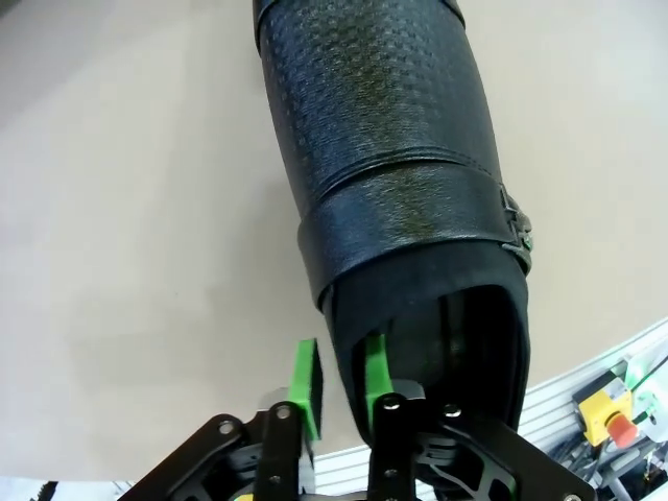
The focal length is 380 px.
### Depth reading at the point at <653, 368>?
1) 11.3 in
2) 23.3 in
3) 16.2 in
3

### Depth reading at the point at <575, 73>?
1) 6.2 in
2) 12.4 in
1

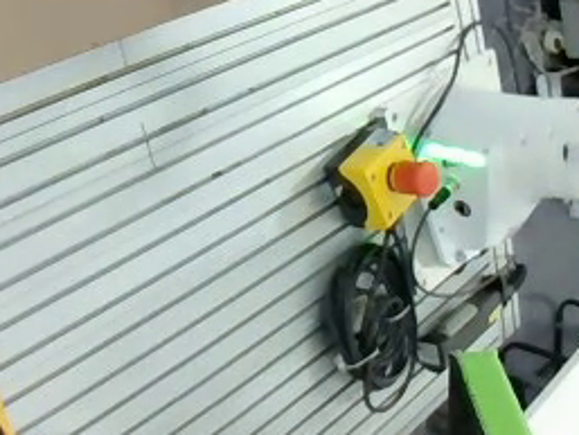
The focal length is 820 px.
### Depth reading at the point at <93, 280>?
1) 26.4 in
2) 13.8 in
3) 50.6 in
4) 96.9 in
1

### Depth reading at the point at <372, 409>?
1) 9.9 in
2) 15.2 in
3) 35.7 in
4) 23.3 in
3

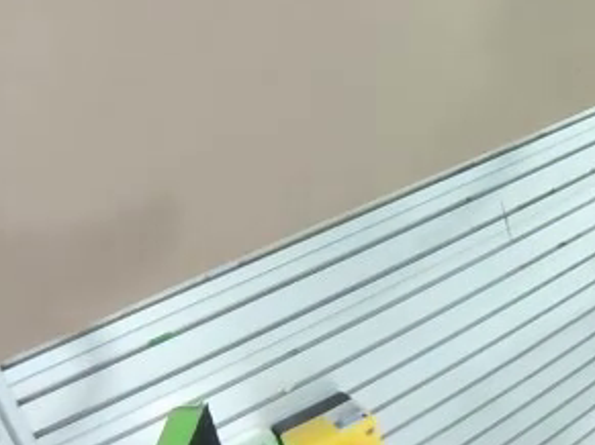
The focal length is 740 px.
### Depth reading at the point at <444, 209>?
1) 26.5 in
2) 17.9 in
1

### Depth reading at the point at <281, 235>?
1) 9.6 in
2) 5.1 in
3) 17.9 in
3

